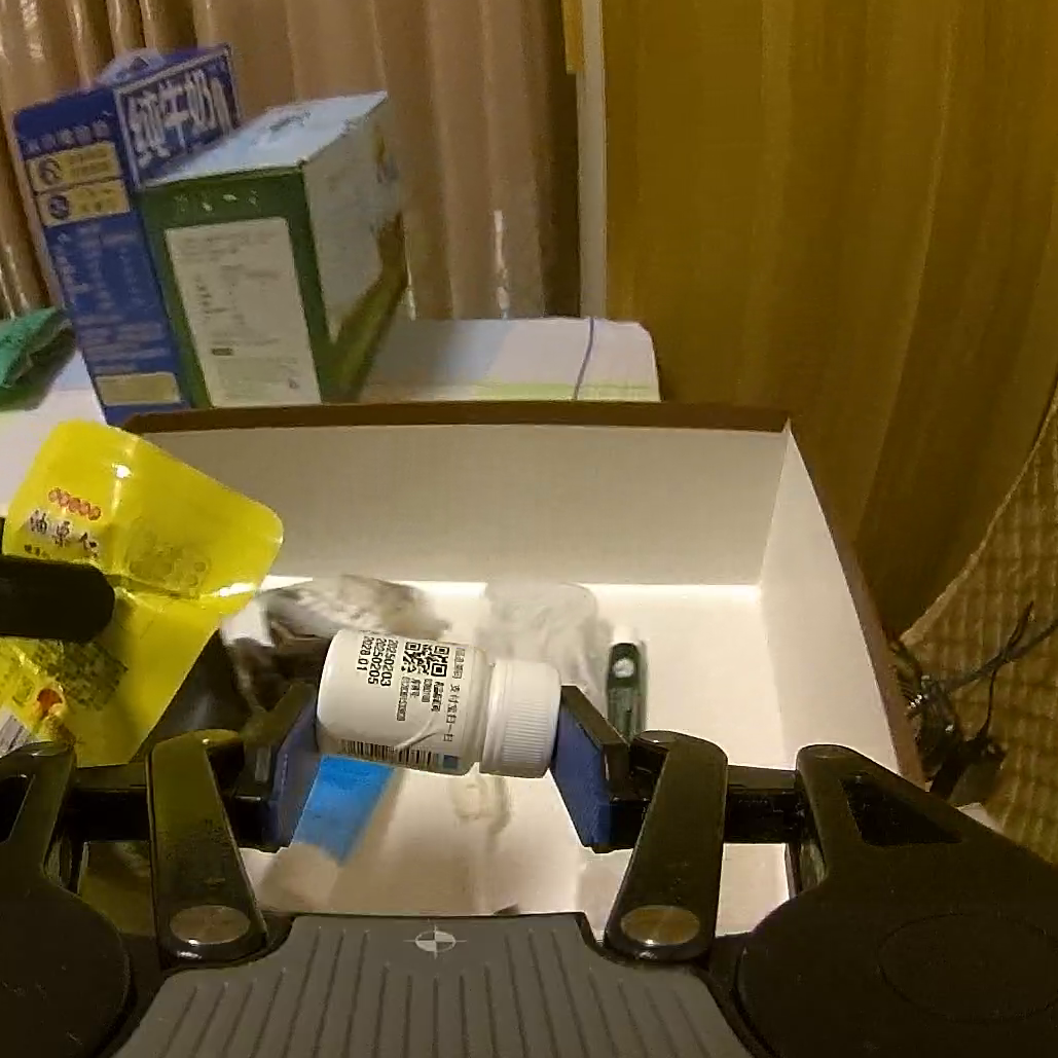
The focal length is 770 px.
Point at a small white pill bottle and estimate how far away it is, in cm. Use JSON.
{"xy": [393, 700], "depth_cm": 13.1}
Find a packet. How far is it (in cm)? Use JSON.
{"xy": [181, 547], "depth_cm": 18.4}
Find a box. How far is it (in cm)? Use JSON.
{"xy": [96, 144], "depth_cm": 44.6}
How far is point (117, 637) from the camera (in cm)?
17.2
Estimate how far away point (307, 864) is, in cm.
28.4
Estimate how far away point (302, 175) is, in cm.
44.8
